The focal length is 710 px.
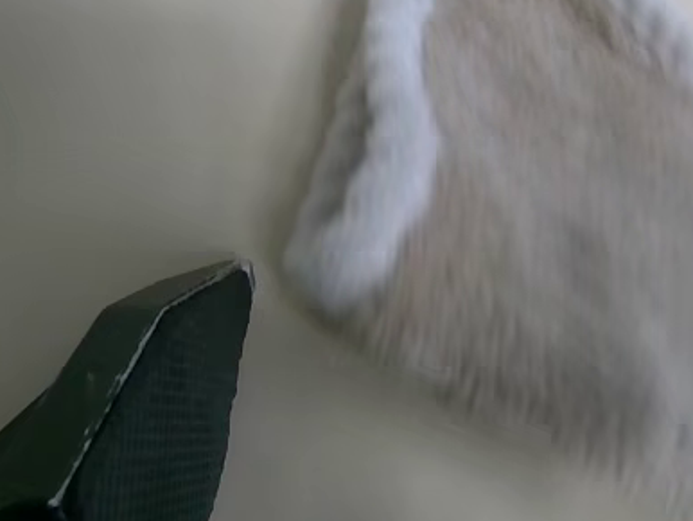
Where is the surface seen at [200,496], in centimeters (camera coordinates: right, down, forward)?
(-1.6, 2.6, 8.1)

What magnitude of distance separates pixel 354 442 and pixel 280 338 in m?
0.018

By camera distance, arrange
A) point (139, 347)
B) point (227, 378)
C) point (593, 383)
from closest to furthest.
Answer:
point (139, 347) → point (227, 378) → point (593, 383)

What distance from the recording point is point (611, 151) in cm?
14.2

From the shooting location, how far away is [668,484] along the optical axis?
0.117 meters

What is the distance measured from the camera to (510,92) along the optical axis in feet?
0.437

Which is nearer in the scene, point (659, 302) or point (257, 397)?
point (257, 397)

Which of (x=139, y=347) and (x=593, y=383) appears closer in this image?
(x=139, y=347)

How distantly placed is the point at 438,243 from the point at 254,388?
0.035 m

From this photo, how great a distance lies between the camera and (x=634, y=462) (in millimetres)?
115

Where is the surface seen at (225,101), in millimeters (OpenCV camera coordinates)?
(-18, -24, 109)

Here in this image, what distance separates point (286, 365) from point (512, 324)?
0.036 meters

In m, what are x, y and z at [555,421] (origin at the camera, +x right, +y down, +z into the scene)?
(0.034, 0.026, 0.112)

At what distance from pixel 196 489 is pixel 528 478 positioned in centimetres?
5.4

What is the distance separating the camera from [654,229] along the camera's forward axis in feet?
0.459

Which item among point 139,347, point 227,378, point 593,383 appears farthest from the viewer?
point 593,383

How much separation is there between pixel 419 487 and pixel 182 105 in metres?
0.066

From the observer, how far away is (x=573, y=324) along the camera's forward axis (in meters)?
0.117

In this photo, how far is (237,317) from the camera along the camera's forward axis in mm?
95

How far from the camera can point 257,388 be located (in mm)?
97

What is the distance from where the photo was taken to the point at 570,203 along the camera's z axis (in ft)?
0.425

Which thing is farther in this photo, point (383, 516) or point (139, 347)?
point (383, 516)
